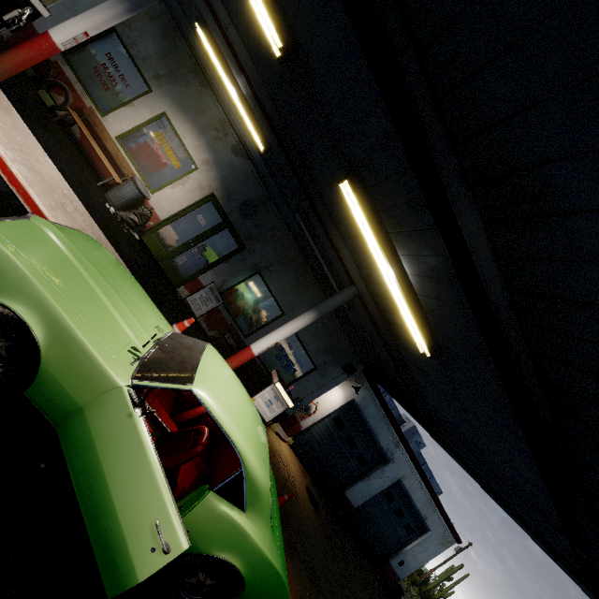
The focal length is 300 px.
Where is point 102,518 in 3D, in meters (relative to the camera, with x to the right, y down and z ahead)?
(-1.52, 1.70, 2.32)

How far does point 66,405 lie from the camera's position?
2.52 m

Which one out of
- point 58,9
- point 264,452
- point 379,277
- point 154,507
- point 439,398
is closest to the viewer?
point 154,507

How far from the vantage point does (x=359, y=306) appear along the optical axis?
7.81 meters

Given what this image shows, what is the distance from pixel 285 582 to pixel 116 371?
3046 millimetres

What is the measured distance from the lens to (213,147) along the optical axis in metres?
8.88

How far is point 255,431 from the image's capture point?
147 inches

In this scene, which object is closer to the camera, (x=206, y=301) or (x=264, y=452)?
(x=264, y=452)

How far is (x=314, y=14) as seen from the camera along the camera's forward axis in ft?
9.78

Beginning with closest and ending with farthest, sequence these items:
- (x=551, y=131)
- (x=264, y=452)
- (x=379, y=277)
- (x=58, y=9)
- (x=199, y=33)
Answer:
(x=551, y=131) < (x=264, y=452) < (x=379, y=277) < (x=199, y=33) < (x=58, y=9)

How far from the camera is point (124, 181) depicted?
862cm

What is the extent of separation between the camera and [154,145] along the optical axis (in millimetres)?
8656

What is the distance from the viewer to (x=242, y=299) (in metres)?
9.84

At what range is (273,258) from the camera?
9734 mm

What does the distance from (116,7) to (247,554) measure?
8015 mm

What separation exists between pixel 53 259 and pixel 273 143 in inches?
216

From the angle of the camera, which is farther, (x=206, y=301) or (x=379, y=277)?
(x=206, y=301)

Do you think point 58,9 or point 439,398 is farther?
point 58,9

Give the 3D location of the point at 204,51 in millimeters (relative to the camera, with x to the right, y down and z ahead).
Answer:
(-2594, -6787, 8180)

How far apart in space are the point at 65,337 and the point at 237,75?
6.69m

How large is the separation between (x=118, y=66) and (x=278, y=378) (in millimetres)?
9404

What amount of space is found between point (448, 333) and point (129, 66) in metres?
10.5

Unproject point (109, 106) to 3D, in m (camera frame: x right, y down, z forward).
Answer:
(-5.26, -5.36, 8.31)
